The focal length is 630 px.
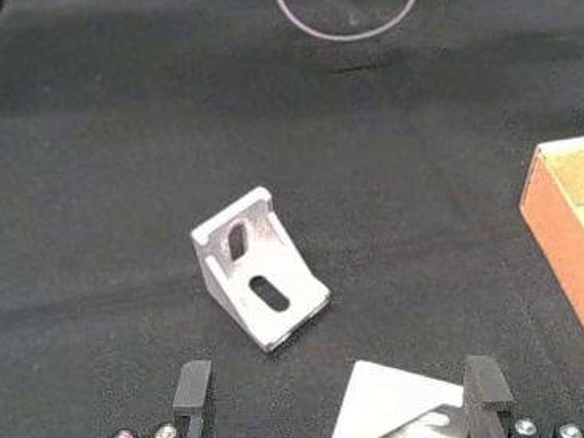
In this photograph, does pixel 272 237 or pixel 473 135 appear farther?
pixel 473 135

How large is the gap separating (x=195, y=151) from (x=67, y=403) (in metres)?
0.139

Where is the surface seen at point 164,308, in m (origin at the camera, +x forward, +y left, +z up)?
(0.266, 0.053, -0.037)

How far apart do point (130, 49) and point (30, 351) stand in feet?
0.681

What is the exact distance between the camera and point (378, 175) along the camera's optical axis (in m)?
0.308

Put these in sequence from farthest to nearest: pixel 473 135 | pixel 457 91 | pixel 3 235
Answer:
pixel 457 91 → pixel 473 135 → pixel 3 235

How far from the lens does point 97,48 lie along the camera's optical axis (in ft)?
1.278

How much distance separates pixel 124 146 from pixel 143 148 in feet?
0.035

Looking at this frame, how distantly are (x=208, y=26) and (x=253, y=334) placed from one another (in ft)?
0.761

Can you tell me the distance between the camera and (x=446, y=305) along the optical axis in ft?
0.852

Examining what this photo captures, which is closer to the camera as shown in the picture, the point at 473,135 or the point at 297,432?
the point at 297,432

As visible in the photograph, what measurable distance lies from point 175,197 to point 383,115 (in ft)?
0.395

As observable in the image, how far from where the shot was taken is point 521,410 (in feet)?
0.756

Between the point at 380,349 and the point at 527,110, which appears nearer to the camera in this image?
the point at 380,349

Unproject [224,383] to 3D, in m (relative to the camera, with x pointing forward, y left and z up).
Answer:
(0.243, 0.026, -0.062)

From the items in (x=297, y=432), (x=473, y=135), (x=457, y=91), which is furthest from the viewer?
(x=457, y=91)

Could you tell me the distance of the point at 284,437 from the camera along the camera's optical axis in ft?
0.751

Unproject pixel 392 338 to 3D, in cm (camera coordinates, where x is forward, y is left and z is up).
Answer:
(25.1, -4.0, -4.7)

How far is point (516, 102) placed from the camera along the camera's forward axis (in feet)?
1.113

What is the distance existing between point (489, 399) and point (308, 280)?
0.121 m

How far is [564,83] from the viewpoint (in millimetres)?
349

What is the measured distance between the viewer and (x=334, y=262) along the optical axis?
27.7cm

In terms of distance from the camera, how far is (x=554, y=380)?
23.7 cm
